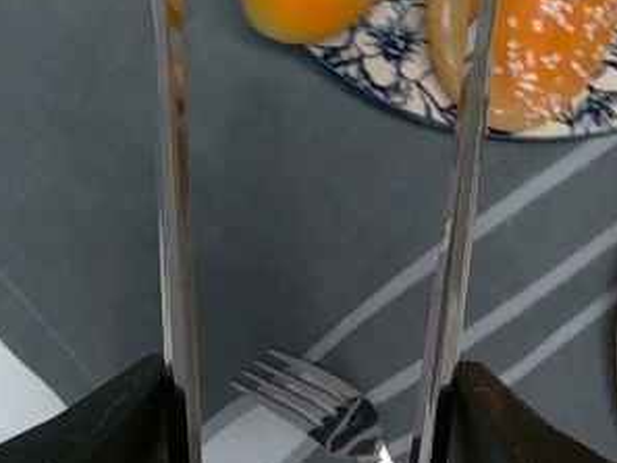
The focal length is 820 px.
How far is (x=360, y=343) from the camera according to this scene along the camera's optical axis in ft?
0.964

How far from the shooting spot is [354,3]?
0.230 meters

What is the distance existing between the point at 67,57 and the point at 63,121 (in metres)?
0.021

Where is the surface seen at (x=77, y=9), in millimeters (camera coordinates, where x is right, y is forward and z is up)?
(-75, 273, 72)

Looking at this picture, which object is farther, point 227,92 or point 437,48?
point 227,92

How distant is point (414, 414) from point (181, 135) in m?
0.131

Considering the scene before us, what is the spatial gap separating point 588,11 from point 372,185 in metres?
0.093

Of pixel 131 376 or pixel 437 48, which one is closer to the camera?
pixel 131 376

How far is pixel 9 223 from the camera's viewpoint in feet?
0.959

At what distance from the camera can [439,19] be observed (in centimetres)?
24.9

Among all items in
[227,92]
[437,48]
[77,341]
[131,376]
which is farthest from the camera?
[77,341]

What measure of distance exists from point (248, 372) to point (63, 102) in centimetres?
11.4

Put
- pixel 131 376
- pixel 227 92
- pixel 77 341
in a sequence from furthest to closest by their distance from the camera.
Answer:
pixel 77 341
pixel 227 92
pixel 131 376

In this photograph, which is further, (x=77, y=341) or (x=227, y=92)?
(x=77, y=341)

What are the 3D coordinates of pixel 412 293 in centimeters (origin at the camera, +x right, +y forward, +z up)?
(3.7, 28.8, -2.2)

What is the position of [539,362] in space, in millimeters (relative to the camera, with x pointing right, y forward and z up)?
(84, 290, -47)

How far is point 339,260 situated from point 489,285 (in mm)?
53

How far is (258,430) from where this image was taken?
304 millimetres

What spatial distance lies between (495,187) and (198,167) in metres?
0.101

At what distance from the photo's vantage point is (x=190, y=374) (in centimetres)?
29.0

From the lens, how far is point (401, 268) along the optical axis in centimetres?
28.6

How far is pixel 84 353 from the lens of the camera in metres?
0.302

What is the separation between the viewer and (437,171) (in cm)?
27.7
